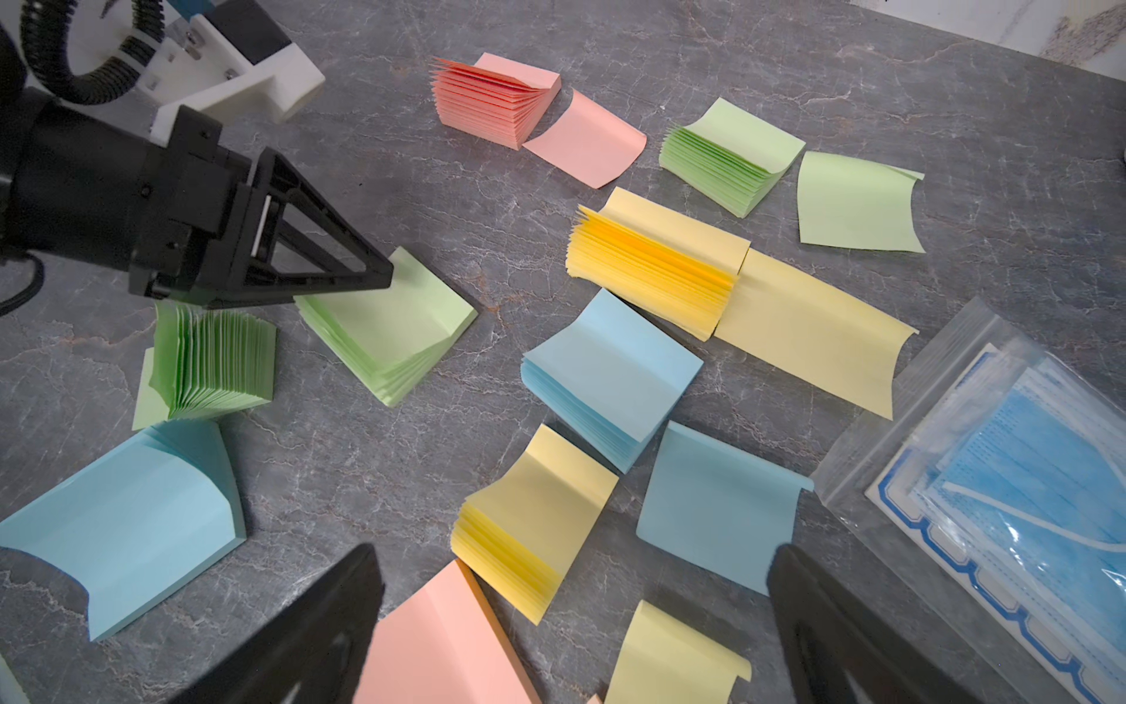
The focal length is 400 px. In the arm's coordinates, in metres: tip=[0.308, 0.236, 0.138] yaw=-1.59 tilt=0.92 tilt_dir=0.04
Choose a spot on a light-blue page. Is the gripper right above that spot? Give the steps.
Light-blue page: pixel (721, 497)
Spot straight below the gripper: (593, 559)
Error right in the picture ≈ 0.069 m
Error up in the picture ≈ 0.029 m
Picture right, in the arm's axes = (cos(yaw), sin(yaw)) = (cos(-1.59), sin(-1.59)) = (-0.019, -1.000)
Picture up, in the arm's axes = (-sin(yaw), cos(yaw)) = (1.000, -0.019)
Move = error right * picture right + error up * picture up = 0.069 * (-0.019, -1.000) + 0.029 * (1.000, -0.019) = (0.028, -0.070) m
Goal = tip + move = (0.308, 0.236) + (0.028, -0.070) = (0.336, 0.166) m
Length of the move = sqrt(0.028^2 + (-0.070)^2) = 0.075 m
Lined up (within 0.02 m)? 0.075 >= 0.02, so no
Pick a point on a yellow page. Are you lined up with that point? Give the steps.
Yellow page: pixel (795, 321)
Spot straight below the gripper: (593, 559)
Error right in the picture ≈ 0.132 m
Error up in the picture ≈ 0.130 m
Picture right, in the arm's axes = (cos(yaw), sin(yaw)) = (cos(-1.59), sin(-1.59)) = (-0.019, -1.000)
Picture up, in the arm's axes = (-sin(yaw), cos(yaw)) = (1.000, -0.019)
Move = error right * picture right + error up * picture up = 0.132 * (-0.019, -1.000) + 0.130 * (1.000, -0.019) = (0.127, -0.134) m
Goal = tip + move = (0.308, 0.236) + (0.127, -0.134) = (0.435, 0.102) m
Length of the move = sqrt(0.127^2 + (-0.134)^2) = 0.185 m
Lined up (within 0.02 m)? 0.185 >= 0.02, so no
